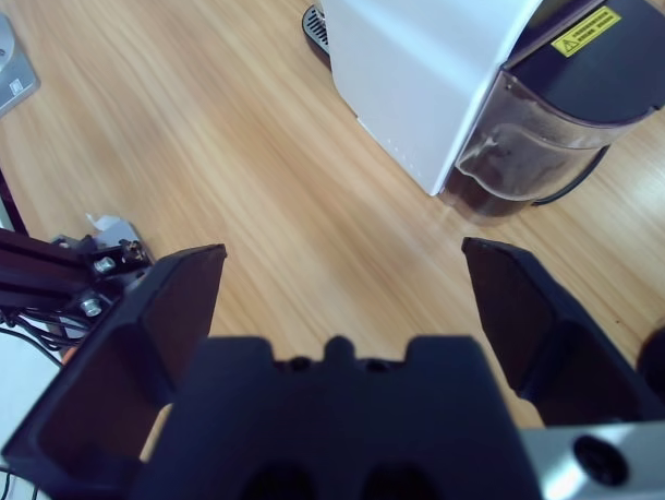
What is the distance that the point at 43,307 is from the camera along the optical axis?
27.7 cm

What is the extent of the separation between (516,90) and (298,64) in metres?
0.30

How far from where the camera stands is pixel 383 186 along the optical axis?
35.1 cm

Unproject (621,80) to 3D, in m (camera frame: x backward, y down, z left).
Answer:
(-0.167, -0.090, -0.154)

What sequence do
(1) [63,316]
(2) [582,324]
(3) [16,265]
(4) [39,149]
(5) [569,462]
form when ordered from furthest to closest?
1. (4) [39,149]
2. (1) [63,316]
3. (3) [16,265]
4. (2) [582,324]
5. (5) [569,462]

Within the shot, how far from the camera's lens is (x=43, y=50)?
459 millimetres

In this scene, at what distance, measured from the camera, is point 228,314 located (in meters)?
0.33

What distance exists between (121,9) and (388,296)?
1.783ft

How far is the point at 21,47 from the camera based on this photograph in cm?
46.7

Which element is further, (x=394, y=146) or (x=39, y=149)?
(x=39, y=149)

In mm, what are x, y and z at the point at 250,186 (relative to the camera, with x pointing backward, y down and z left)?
(-367, -71, 92)

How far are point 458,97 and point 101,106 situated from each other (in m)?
0.44

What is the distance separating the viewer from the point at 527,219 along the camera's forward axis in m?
0.33

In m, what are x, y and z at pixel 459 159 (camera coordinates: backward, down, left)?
(-0.267, -0.074, -0.105)

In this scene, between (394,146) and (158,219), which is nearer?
(394,146)

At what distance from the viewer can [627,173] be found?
0.33m

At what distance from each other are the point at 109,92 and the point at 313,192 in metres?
0.31

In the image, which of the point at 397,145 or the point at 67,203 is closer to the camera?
the point at 397,145

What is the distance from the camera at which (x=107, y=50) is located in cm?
44.3

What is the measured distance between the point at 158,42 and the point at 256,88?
164 mm

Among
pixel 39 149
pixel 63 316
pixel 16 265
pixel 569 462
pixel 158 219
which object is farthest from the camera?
pixel 39 149

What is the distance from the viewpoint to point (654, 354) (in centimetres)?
27.4

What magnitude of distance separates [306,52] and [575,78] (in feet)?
1.06
